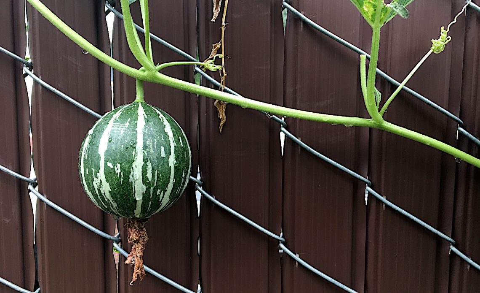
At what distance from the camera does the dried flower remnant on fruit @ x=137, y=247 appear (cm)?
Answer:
24.6 centimeters
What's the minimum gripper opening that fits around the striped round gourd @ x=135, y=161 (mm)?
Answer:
54 millimeters
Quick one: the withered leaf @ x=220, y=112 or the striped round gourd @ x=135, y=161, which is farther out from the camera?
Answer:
the withered leaf
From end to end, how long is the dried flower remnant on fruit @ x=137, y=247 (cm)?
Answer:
3.4 centimeters
